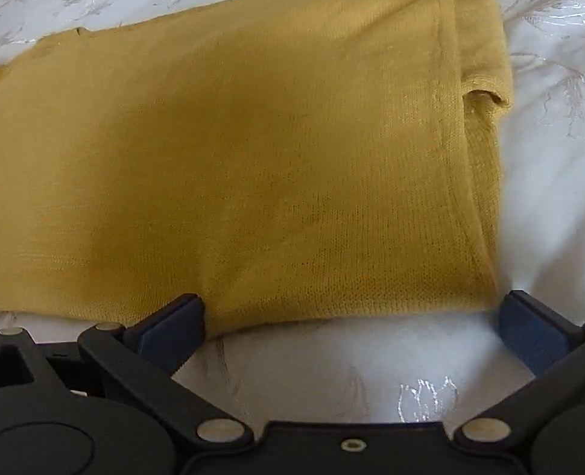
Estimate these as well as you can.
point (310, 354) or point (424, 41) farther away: point (424, 41)
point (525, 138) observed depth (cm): 15.3
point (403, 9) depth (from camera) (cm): 21.0
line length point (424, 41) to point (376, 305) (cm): 13.1
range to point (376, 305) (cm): 12.7
